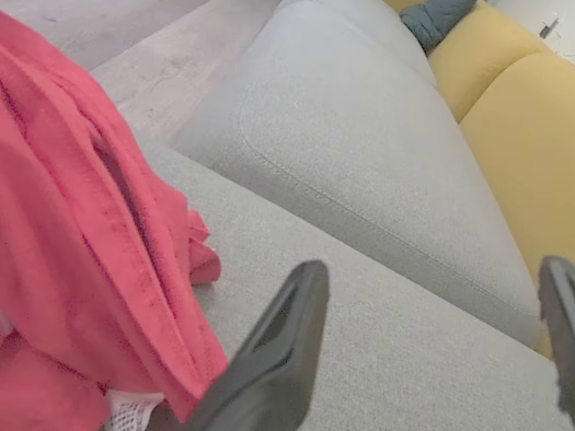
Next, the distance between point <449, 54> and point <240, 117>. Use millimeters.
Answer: approx. 1658 mm
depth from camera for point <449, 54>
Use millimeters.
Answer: approx. 2098 mm
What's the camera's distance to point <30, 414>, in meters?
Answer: approx. 0.21 m
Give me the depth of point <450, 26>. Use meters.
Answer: approx. 2.29 m
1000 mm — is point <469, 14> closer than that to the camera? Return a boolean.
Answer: false
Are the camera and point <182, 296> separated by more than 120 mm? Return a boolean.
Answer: true
